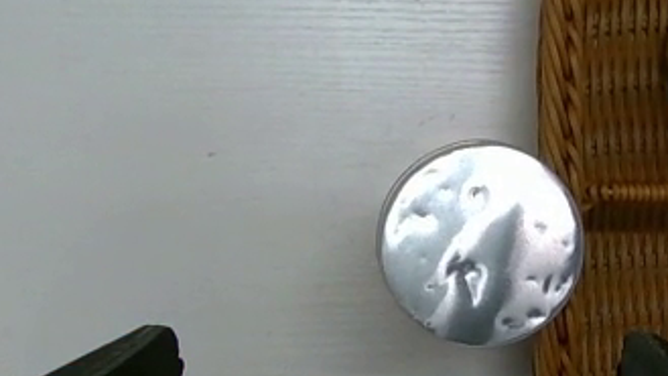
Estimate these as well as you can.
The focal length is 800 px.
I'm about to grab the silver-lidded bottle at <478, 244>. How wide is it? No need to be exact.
57 millimeters.

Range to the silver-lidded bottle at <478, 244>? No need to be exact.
219 millimeters.

